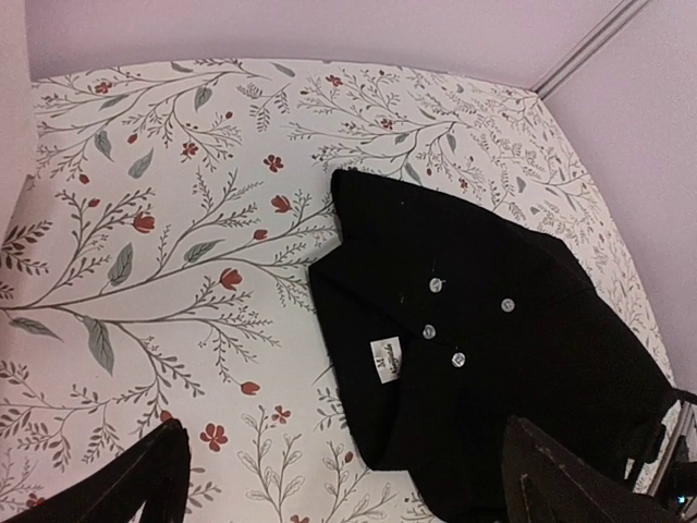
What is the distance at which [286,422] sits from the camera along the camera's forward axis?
221 millimetres

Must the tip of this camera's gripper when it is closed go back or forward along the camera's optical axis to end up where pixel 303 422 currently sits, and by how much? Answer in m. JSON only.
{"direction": "forward", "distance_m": 0.132}

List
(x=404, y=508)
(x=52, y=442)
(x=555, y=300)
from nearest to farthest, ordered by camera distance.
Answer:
(x=52, y=442) < (x=404, y=508) < (x=555, y=300)

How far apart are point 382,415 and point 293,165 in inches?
8.27

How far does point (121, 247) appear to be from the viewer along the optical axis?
0.219 metres

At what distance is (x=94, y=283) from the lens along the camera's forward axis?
0.202 meters

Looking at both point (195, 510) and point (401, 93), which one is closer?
point (195, 510)

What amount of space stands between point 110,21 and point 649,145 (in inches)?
32.22

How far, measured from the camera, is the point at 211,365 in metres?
0.216

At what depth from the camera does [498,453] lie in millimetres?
262

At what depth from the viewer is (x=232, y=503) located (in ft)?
0.606

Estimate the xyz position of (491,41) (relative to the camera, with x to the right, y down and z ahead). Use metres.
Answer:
(0.227, -0.332, 0.478)

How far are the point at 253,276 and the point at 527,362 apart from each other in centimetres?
23.4

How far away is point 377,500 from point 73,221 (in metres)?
0.287

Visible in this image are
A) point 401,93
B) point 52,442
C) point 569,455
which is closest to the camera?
point 569,455

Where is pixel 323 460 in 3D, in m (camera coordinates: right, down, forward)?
(-0.014, 0.134, 0.220)

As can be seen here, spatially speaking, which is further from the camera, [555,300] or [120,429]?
[555,300]

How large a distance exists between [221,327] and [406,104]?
0.328 meters

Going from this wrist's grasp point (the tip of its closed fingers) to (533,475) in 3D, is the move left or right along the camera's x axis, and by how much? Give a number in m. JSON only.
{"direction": "right", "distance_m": 0.047}

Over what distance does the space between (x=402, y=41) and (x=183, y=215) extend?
358 millimetres

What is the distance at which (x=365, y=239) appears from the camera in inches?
11.60

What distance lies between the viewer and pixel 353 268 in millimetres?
280

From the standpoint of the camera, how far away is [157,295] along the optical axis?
8.60 inches

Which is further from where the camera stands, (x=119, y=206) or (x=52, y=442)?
(x=119, y=206)

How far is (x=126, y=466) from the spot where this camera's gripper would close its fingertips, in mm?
58

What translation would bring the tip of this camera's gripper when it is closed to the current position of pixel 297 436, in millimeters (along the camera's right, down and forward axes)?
(-31, 64, 126)

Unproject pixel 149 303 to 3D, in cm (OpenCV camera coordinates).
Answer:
(-12.5, 3.0, 21.4)
